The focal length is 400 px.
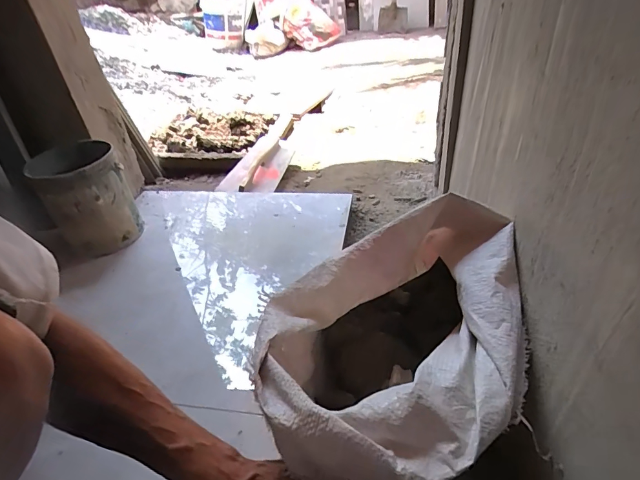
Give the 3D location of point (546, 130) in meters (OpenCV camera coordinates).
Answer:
(0.233, -0.113, 0.416)

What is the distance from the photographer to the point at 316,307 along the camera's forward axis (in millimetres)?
481

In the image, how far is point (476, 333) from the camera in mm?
431

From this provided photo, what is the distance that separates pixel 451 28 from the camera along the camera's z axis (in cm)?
89.9

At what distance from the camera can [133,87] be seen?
230.6cm

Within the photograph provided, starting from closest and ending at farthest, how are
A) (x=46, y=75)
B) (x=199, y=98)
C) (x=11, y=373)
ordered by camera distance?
(x=11, y=373)
(x=46, y=75)
(x=199, y=98)

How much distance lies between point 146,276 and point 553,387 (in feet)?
2.475

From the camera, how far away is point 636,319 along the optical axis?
0.261 metres

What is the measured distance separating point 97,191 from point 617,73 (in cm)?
87.5

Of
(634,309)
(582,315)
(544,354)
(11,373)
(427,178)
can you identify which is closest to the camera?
(11,373)

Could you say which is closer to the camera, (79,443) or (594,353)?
(594,353)

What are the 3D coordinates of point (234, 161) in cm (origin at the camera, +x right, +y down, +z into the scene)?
(-28.5, -26.1, 134.9)

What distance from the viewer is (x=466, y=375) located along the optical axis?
38.9 cm

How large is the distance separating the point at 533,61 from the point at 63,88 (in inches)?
35.79

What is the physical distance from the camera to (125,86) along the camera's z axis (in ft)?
7.553

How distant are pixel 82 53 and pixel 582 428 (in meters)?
1.118

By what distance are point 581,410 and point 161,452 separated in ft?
1.137

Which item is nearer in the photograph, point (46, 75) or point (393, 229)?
point (393, 229)

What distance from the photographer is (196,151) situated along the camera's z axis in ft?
4.527

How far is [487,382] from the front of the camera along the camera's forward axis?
380 mm

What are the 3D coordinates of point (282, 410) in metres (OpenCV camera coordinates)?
(-0.033, 0.148, 0.351)

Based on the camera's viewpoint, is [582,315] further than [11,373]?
Yes

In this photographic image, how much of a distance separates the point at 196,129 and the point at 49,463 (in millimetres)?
1211
